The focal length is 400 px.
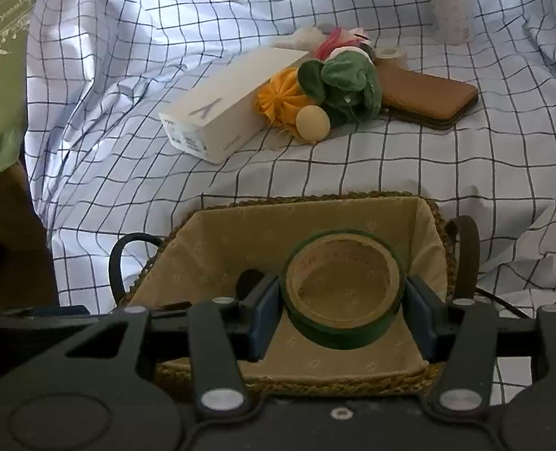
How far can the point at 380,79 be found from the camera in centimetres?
43.5

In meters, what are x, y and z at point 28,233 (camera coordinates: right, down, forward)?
(-0.984, 0.056, 1.379)

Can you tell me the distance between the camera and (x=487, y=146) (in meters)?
0.32

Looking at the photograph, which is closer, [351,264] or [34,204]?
[351,264]

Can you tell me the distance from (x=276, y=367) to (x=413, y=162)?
0.689 feet

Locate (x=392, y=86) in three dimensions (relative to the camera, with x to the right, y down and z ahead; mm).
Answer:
(123, -152, 412)

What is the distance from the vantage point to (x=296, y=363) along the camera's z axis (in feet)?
1.05

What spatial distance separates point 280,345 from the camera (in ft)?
1.11

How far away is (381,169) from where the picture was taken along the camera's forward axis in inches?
13.49

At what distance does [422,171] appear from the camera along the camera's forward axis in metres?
0.33

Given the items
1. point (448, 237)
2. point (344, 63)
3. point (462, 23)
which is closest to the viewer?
point (448, 237)

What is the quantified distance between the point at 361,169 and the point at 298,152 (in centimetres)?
6.9

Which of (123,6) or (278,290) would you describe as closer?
(278,290)

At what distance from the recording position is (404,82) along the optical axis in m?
0.41

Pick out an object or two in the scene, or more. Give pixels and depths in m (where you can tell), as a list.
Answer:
- basket (429, 218): 0.292 m
- green tape roll (343, 299)

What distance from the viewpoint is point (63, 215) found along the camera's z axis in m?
0.47

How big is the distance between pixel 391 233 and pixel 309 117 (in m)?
0.14

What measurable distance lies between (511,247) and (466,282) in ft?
0.36
